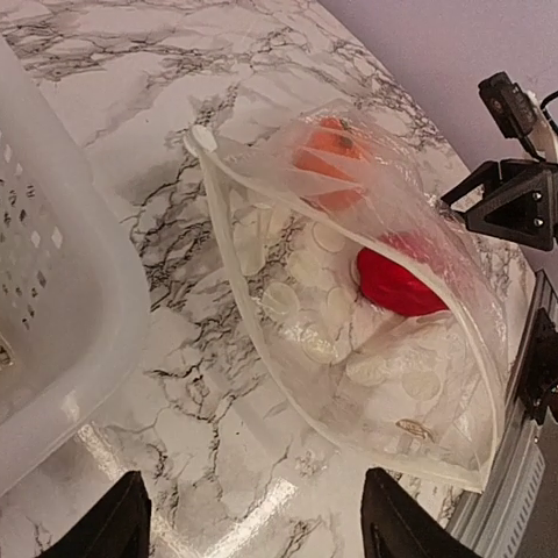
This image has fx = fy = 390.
Which image direction, left or right, takes a centred tool away from the bag at pixel x=374, y=407?
[1] right [2] left
2
Would the left arm have the shorter reach to the white basket at pixel x=47, y=340, if arms stood at the photo's left and right edges?
[1] yes [2] no
1
